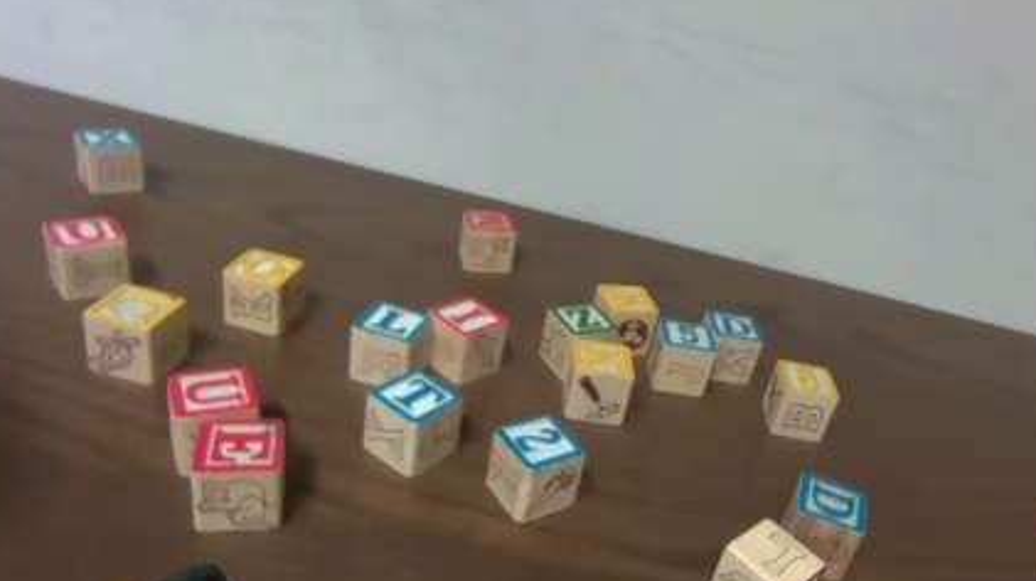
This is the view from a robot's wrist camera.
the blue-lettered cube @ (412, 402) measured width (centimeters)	3.8
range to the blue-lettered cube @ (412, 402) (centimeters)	33.8
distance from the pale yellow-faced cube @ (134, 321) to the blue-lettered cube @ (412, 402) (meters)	0.126
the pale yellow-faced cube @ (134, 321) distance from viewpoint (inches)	13.4
